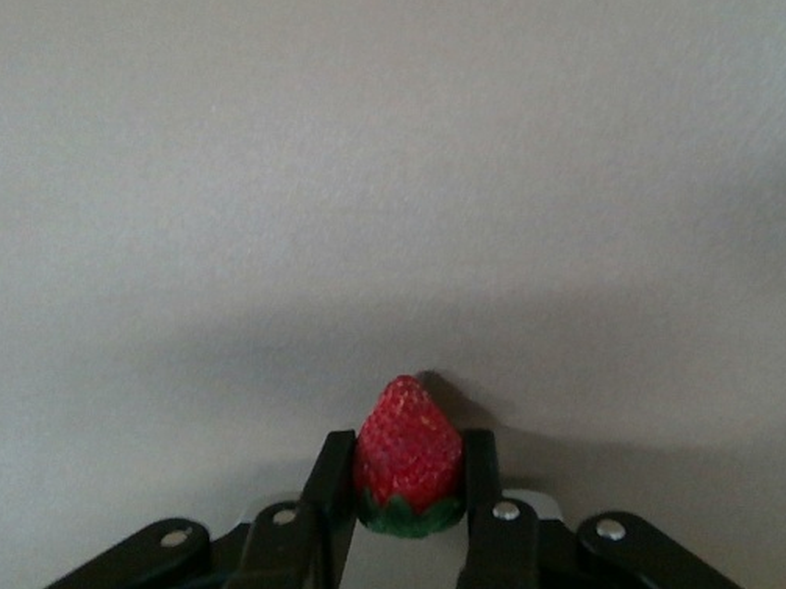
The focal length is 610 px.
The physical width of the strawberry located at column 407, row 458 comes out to 1.0 inches.
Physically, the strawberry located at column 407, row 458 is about 1.5 inches in length.
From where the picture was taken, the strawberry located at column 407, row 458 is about 5.6 inches away.
